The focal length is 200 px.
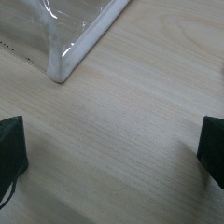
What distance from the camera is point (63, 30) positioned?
141 mm

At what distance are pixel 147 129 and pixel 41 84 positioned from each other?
6.7 cm

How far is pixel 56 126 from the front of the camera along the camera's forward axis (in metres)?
0.11

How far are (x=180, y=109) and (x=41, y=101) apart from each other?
0.257 feet

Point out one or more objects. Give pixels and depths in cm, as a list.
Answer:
- bag [60,70]: 12.3 cm

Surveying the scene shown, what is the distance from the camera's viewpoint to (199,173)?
10.1 cm

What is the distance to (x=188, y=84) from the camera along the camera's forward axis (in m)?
0.13

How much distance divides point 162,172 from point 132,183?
0.053 ft

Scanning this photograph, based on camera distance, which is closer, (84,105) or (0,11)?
(84,105)

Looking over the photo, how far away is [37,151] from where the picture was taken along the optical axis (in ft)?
0.32

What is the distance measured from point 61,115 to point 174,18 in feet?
0.37

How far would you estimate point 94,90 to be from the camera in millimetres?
119

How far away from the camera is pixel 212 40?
14.5 centimetres

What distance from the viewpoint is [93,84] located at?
0.12 m

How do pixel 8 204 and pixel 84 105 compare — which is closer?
pixel 8 204

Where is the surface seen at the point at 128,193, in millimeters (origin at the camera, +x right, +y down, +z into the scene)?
(7, 37, 94)

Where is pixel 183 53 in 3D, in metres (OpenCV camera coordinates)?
(0.047, -0.038, 0.138)
